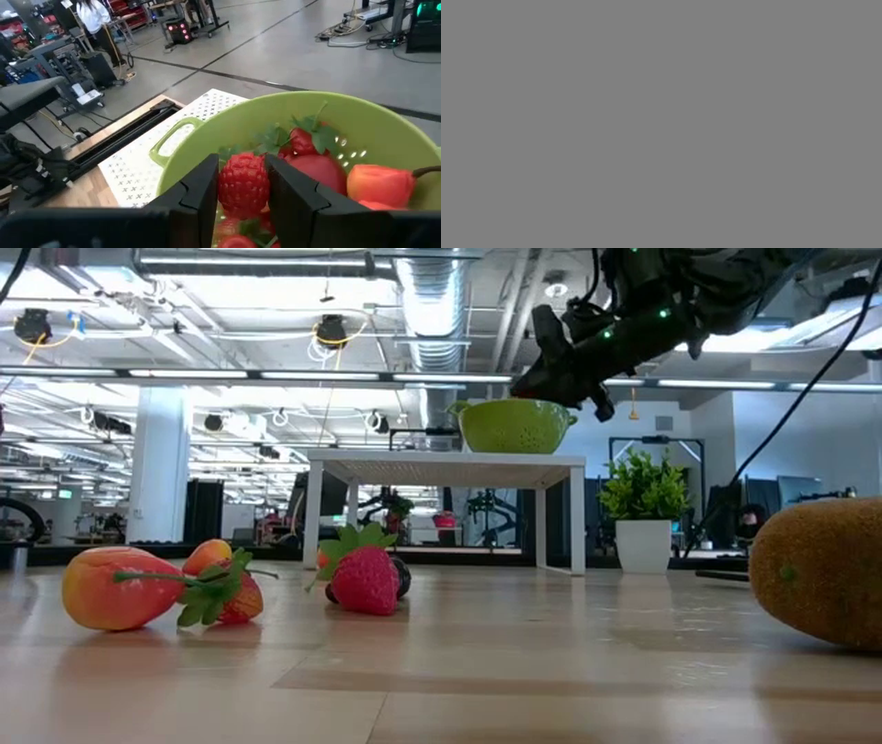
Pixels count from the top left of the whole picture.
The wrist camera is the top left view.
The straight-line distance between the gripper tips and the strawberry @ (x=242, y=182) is 2 centimeters.
